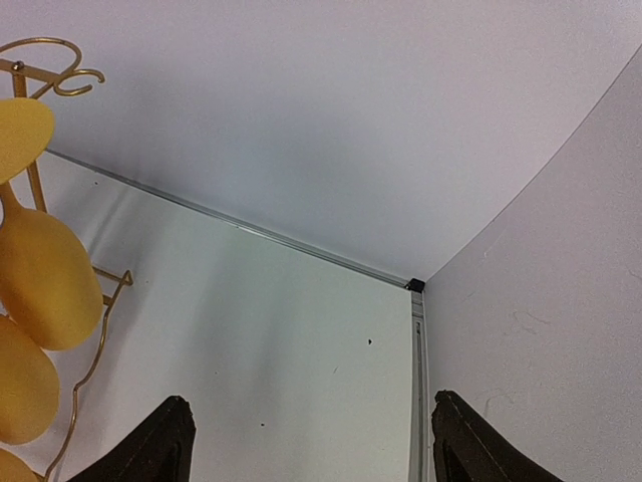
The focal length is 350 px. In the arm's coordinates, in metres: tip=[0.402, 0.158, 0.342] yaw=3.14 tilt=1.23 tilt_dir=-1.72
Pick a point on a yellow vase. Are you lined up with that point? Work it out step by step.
Yellow vase: pixel (30, 386)
Where the gripper would land if lowered straight down: (205, 471)
Gap right in the picture ~ -0.135 m
Gap up in the picture ~ 0.012 m
Picture right, in the arm's axes = (cos(yaw), sin(yaw)) = (cos(3.14), sin(3.14)) = (-1.000, 0.002)
Picture up, in the arm's axes = (-sin(yaw), cos(yaw)) = (-0.002, -1.000)
Move = gap right * picture right + gap up * picture up = -0.135 * (-1.000, 0.002) + 0.012 * (-0.002, -1.000) = (0.135, -0.012) m
Target = tip + move = (0.402, 0.158) + (0.135, -0.012) = (0.537, 0.146) m
Length of the move = sqrt(0.135**2 + (-0.012)**2) = 0.136 m
Lined up (within 0.02 m)? 0.136 >= 0.02, so no
